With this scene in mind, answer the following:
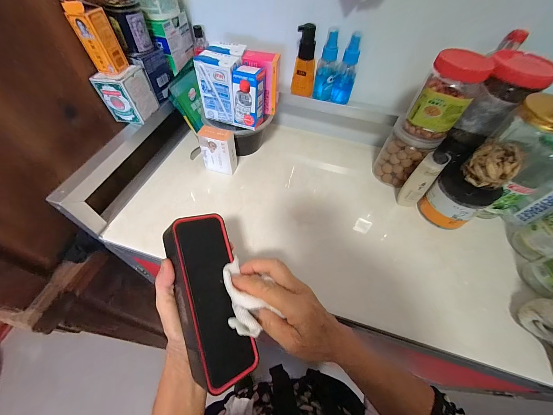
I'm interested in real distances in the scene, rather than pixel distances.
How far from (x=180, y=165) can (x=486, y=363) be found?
59.0cm

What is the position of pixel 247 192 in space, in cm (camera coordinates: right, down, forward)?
(-5.7, -2.9, 45.8)

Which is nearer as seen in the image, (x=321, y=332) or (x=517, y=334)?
(x=321, y=332)

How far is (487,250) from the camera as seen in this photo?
15.19 inches

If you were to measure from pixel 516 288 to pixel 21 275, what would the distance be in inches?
29.55

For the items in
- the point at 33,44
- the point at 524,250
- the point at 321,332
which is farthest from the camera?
the point at 524,250

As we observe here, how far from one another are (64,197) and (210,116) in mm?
263

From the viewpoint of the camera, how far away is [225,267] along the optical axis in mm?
263

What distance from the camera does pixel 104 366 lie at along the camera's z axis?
117.1 cm

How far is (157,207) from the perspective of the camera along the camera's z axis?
42.4 centimetres

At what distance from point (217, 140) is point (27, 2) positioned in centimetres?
26.5

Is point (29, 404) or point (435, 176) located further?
point (29, 404)

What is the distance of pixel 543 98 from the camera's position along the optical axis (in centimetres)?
31.8

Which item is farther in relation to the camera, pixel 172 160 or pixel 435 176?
pixel 172 160

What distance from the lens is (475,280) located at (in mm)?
367

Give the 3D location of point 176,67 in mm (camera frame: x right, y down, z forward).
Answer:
(-193, -271, 450)

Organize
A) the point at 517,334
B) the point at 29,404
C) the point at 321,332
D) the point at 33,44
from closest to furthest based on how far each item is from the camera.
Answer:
1. the point at 321,332
2. the point at 33,44
3. the point at 517,334
4. the point at 29,404

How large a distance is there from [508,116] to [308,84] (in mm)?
326

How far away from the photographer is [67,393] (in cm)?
113.2

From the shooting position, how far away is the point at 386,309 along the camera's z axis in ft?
1.130

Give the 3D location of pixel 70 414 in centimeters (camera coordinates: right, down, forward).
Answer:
(-101.1, 101.2, 114.0)

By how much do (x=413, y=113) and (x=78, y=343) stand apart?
164.0 cm

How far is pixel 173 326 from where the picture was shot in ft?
0.854
